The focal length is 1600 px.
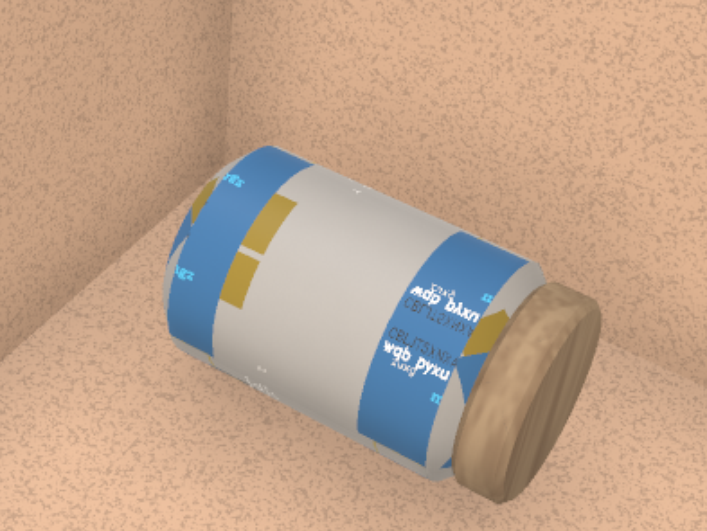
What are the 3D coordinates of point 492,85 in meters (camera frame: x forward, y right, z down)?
(0.459, 0.040, -0.052)

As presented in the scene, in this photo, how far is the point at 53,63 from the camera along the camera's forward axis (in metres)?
0.419

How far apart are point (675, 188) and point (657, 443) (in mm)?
74

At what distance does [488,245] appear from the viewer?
16.68 inches

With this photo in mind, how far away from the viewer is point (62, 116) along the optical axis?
434mm

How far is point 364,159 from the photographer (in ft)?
1.645

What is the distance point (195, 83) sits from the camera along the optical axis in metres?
0.494

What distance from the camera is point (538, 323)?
403mm

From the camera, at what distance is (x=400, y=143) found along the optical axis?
49.0cm

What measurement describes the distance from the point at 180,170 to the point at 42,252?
7.0cm

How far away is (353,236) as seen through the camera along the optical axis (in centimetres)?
41.7

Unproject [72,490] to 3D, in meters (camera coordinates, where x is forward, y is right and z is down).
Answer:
(0.427, -0.076, 0.061)

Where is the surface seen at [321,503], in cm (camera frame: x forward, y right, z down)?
(43.3, -0.9, 6.4)

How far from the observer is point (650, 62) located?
42.7 centimetres
